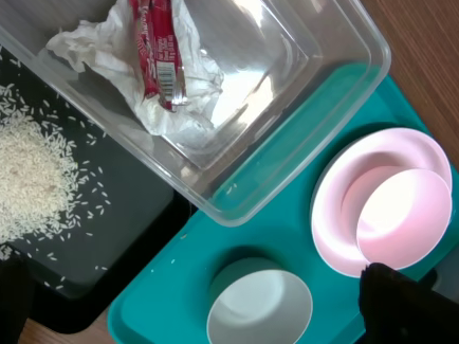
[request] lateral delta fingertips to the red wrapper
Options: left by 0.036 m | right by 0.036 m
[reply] left by 0.036 m
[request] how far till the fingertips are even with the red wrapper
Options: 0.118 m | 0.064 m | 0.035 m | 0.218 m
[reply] 0.218 m
